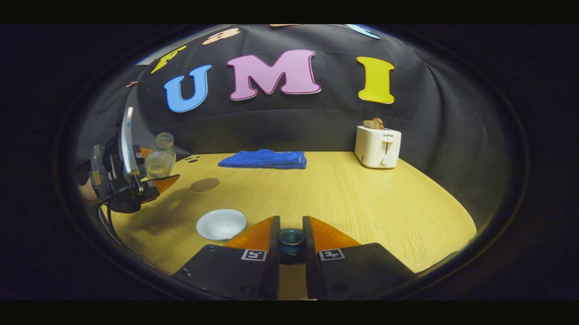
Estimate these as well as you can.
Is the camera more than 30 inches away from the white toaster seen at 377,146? no
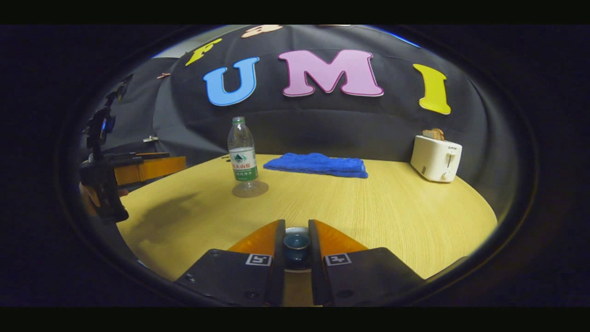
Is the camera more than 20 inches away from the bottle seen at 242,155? no
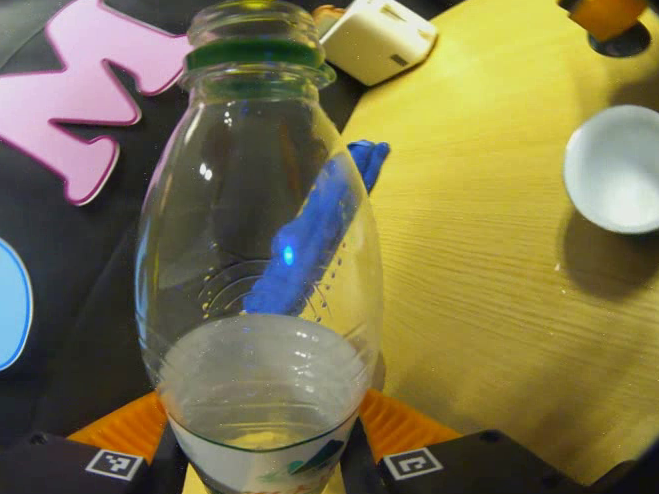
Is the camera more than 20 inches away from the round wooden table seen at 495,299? no
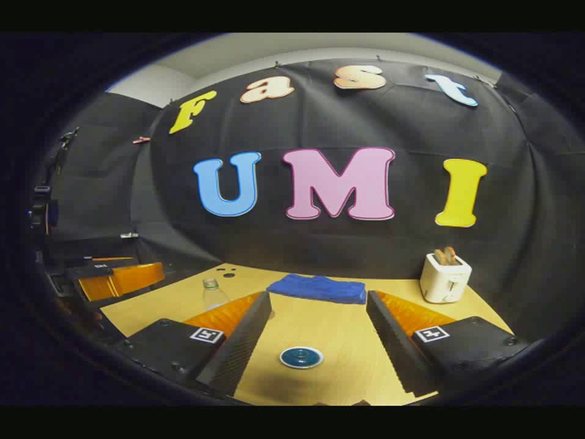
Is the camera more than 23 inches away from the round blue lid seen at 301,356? no
